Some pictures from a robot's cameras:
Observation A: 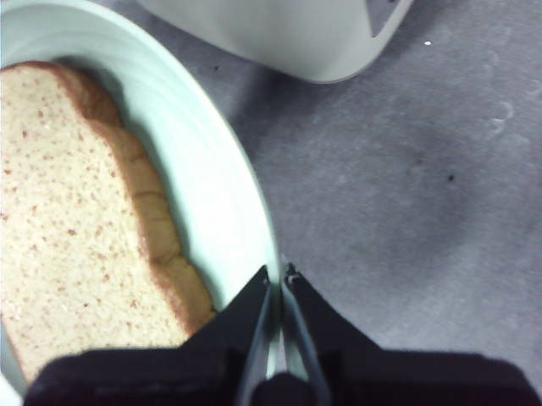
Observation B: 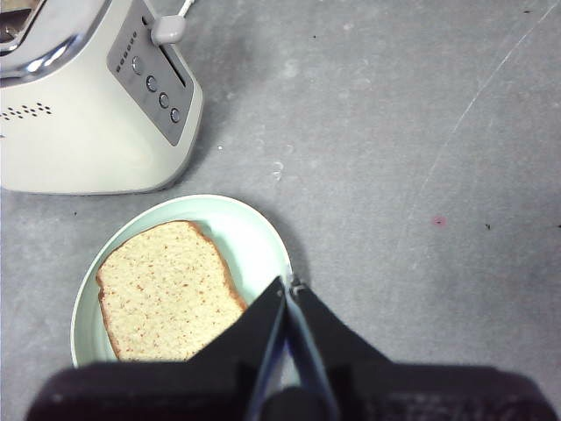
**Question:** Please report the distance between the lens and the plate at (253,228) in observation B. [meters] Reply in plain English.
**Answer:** It's 0.362 metres away.

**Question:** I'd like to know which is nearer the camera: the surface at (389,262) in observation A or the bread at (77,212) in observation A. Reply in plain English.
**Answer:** The bread at (77,212) in observation A sits closer.

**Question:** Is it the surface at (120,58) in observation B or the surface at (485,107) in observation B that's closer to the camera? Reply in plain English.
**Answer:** The surface at (120,58) in observation B sits closer.

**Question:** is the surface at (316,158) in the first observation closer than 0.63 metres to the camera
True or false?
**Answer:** True.

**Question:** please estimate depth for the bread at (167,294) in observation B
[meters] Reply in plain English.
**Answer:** Maybe 0.337 metres.

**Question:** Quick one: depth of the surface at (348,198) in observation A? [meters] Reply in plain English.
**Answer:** Roughly 0.291 metres.

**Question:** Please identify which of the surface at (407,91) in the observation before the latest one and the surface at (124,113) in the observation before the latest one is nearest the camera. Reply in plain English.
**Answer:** Closer: the surface at (124,113) in the observation before the latest one

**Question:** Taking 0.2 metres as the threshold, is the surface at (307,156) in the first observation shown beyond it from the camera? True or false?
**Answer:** True.

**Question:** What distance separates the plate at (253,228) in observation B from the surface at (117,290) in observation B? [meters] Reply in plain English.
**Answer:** They're about 0.129 metres apart.

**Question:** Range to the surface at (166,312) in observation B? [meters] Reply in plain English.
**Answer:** The camera is 0.329 metres from the surface at (166,312) in observation B.

